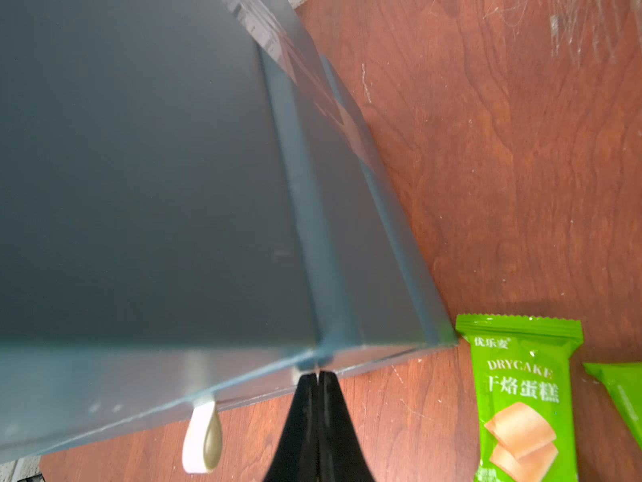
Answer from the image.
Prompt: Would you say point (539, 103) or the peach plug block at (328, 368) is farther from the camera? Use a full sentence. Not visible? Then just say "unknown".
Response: unknown

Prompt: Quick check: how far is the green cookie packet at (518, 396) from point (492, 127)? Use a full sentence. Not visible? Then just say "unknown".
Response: From the green cookie packet at (518, 396) to point (492, 127) it is 15.3 centimeters.

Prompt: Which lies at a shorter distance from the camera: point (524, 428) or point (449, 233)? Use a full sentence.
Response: Looking at point (524, 428) and point (449, 233), the camera sits closer to point (524, 428).

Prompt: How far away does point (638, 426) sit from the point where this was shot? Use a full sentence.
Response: The image puts point (638, 426) at a depth of 10.9 centimeters.

